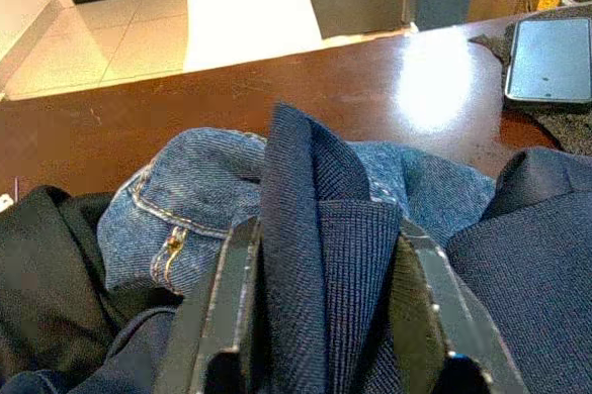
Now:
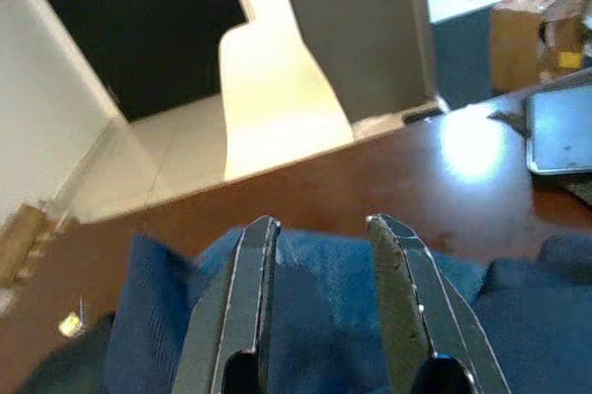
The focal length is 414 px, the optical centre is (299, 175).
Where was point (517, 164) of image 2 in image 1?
[491, 90]
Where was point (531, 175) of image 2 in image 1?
[504, 102]
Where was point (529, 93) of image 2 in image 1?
[517, 20]
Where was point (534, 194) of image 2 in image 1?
[503, 122]
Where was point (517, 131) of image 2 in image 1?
[497, 57]
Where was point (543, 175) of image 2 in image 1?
[517, 103]
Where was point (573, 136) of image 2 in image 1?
[553, 68]
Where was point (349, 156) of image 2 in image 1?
[320, 61]
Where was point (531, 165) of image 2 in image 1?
[507, 91]
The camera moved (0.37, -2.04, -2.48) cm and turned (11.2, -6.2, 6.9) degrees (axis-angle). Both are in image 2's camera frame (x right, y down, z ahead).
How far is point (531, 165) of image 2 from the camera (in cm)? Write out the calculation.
In image 1: (507, 91)
Lens distortion: small
Without the rotation = (507, 91) rotated by (-11.2, 6.2, -6.9) degrees = (552, 143)
Disparity in y = 143 - 165 = -22 px
Pixels from centre = 143 - 175 = -32 px
Depth = (focal length × move down - pixels from centre × move ahead) / disparity = (414 × (-2.04) - (-32) × (-2.48)) / (-22) = (-844.56 - 79.36) / (-22) = -923.92 / (-22) = 42.0 cm
